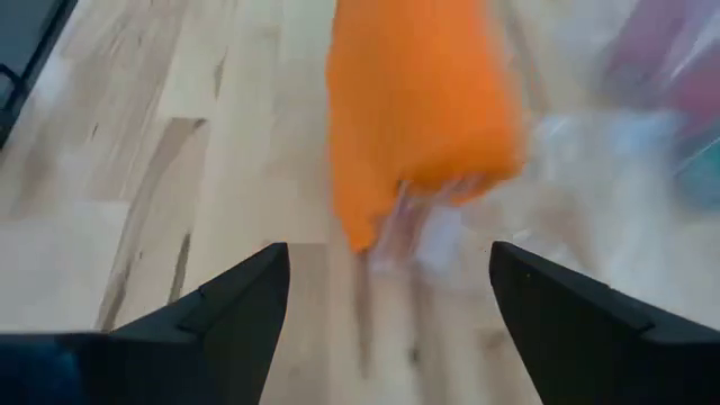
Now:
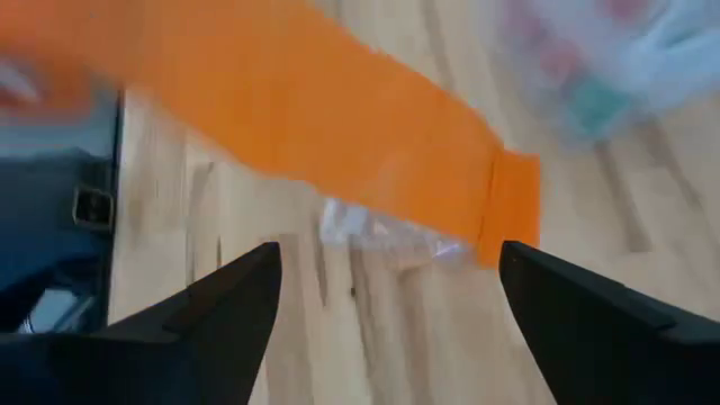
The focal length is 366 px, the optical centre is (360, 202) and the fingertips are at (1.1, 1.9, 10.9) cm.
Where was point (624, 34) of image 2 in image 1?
out of view
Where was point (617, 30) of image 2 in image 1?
out of view
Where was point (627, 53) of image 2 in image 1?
out of view
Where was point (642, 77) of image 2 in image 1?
out of view
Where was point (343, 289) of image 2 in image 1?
[399, 349]
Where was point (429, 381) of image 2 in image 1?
out of view
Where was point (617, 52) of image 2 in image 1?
out of view
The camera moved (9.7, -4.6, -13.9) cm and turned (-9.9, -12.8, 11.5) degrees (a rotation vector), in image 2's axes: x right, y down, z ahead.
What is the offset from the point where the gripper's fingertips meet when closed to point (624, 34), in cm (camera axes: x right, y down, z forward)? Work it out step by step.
Match in image 1: out of view, so can't triangulate
Estimated depth ≈ 19.9 cm
Right of the camera ≈ 14.6 cm
Down from the camera ≈ -9.3 cm
From the fingertips = (right, down, depth) - fingertips = (14.6, -9.3, 19.9) - (1.1, 1.9, 10.9) = (13.5, -11.2, 9.0) cm
Would closing now pinch that exact spot? no
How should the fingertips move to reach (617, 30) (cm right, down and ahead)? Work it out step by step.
Match in image 1: out of view, so can't triangulate
Estimated depth ≈ 20.2 cm
Right of the camera ≈ 14.4 cm
Down from the camera ≈ -9.6 cm
From the fingertips = (right, down, depth) - fingertips = (14.4, -9.6, 20.2) - (1.1, 1.9, 10.9) = (13.3, -11.5, 9.3) cm
Would closing now pinch that exact spot? no
